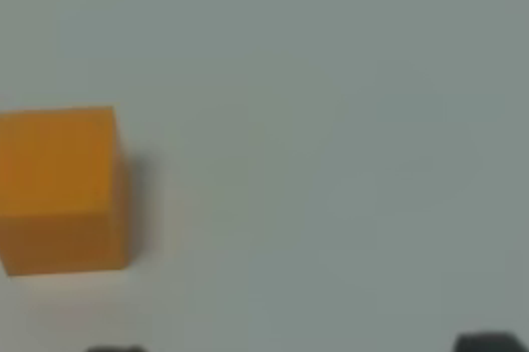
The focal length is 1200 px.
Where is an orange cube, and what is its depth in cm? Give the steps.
Pixel: (59, 187)
Edge pixels: (51, 111), (61, 272)
Size in pixels = √((61 − 51)² + (272 − 111)²) = 161 px
Actual size ≈ 5.3 cm
Depth = focal length × actual size ÷ size in pixels = 1200 × 5.3 ÷ 161 = 39.5 cm
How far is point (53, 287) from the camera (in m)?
0.40
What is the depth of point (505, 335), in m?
0.38
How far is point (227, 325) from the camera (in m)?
0.39
